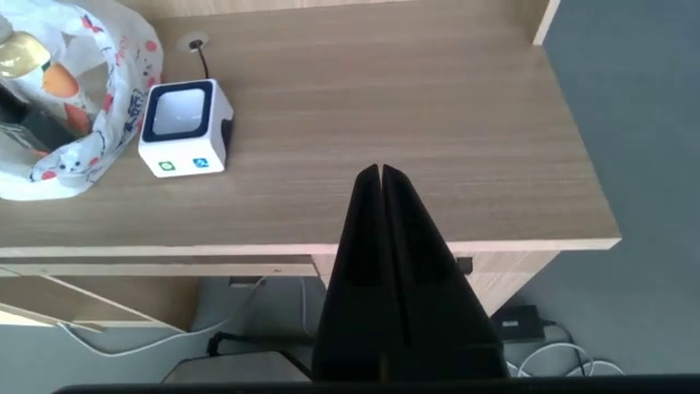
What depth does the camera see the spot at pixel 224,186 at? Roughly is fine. About 18 inches
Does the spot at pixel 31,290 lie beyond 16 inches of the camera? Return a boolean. True
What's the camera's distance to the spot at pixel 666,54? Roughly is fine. About 60 inches
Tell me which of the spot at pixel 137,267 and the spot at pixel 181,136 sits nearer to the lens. The spot at pixel 181,136
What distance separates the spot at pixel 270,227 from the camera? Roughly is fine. About 17 inches
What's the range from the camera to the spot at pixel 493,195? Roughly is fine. About 17 inches
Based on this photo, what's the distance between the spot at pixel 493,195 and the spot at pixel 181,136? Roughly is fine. About 15 inches
